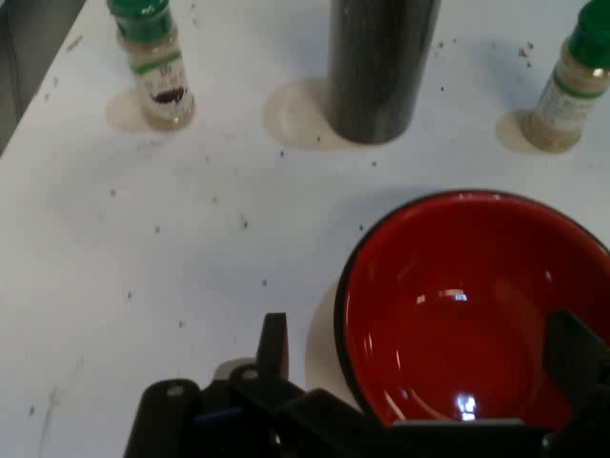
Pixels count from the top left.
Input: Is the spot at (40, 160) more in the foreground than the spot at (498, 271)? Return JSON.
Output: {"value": false}
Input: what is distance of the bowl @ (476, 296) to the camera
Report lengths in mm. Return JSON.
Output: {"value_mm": 353}
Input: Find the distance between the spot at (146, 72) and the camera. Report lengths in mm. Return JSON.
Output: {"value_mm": 373}
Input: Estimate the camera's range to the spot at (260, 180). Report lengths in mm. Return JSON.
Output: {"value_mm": 401}
